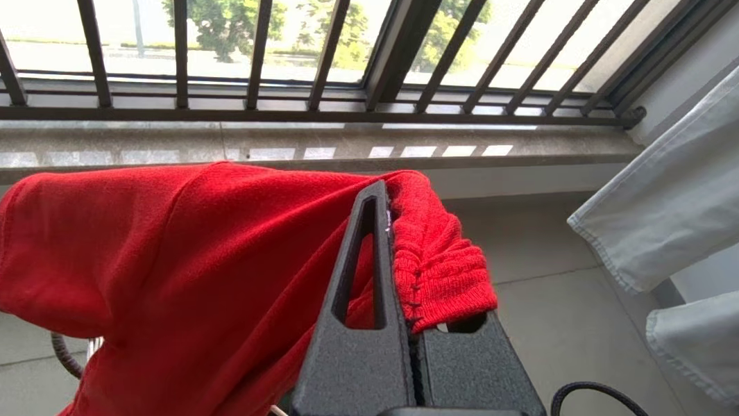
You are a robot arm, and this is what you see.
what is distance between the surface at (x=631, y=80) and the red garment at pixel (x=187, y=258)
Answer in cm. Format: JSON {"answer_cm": 135.9}
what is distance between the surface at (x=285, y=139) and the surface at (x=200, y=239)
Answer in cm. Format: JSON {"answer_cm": 80.2}
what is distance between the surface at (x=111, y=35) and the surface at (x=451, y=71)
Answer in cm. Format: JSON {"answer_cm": 69.2}
